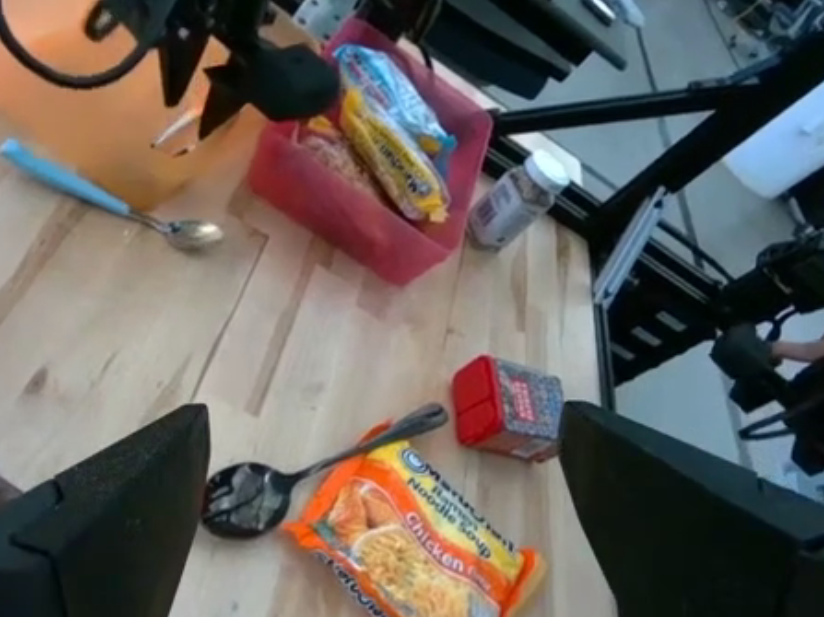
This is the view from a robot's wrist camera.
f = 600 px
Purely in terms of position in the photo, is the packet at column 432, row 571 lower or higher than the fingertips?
Lower
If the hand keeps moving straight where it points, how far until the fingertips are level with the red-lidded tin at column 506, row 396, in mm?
310 millimetres
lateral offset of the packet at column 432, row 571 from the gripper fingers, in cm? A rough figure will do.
5 centimetres to the right
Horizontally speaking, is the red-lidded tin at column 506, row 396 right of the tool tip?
Yes
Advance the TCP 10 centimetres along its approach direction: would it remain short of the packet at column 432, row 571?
Yes
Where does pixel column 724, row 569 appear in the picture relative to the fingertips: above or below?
Below
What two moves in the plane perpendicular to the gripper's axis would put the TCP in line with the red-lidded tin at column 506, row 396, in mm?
119 millimetres to the right, 152 millimetres down
